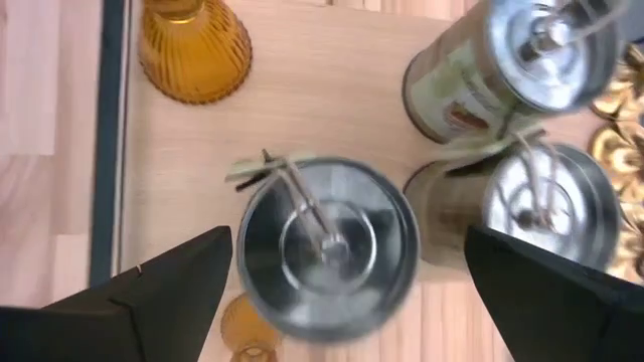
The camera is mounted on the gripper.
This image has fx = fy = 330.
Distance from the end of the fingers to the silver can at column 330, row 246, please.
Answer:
2.6 cm
